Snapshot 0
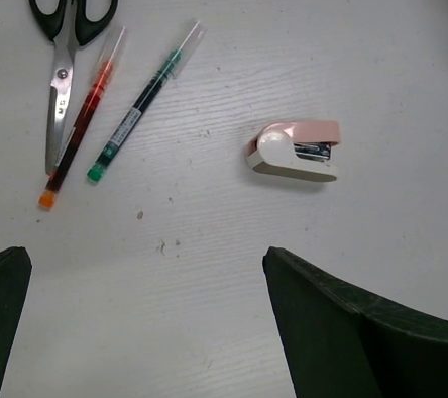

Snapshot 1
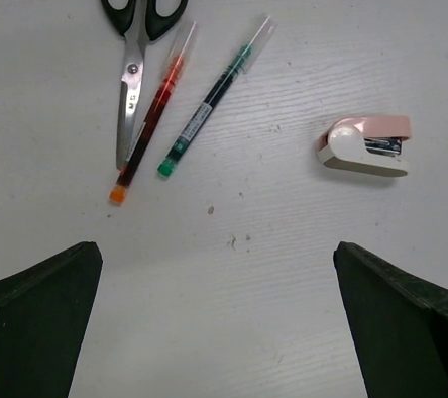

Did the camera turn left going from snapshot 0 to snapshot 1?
yes
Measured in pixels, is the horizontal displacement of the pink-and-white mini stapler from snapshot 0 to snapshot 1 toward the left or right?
right
